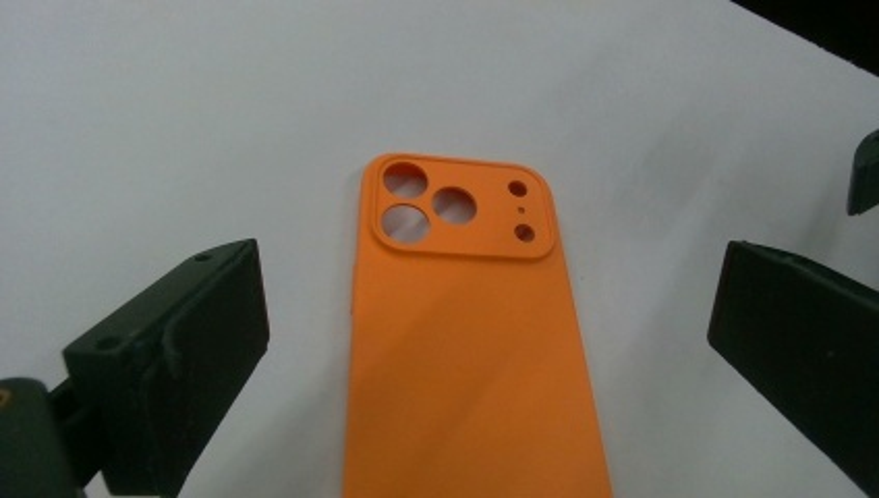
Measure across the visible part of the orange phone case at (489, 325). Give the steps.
Actual span ≈ 7.4 cm
Edges: (353, 325), (577, 325)
Apparent span = 577 − 353 = 224 px
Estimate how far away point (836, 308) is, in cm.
6.8
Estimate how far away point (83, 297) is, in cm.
13.9
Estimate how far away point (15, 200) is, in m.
0.152
